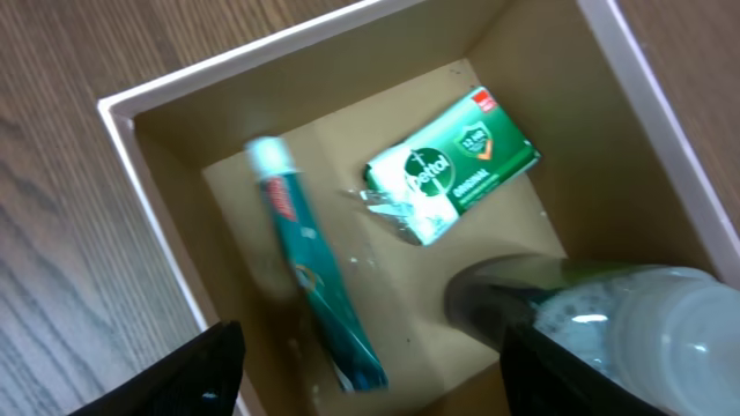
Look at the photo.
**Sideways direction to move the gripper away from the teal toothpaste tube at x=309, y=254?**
right

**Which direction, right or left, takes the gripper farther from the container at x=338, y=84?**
right

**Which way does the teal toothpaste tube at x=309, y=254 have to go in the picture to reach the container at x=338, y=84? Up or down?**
up

